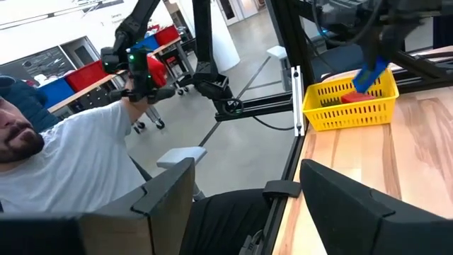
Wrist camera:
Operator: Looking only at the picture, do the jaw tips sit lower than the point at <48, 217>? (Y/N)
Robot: N
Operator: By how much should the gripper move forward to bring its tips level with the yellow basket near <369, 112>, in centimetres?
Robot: ~27.7 cm
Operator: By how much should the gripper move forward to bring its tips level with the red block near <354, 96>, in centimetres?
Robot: ~34.8 cm
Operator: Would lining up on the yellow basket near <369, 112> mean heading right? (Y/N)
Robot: Y
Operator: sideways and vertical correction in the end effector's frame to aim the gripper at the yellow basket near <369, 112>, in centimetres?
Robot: right: 22.9 cm, then down: 5.5 cm
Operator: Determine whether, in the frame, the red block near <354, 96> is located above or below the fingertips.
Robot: above
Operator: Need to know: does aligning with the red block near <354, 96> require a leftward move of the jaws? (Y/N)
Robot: N
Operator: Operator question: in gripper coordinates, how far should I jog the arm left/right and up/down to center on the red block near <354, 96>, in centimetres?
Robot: right: 24.0 cm, then down: 4.3 cm
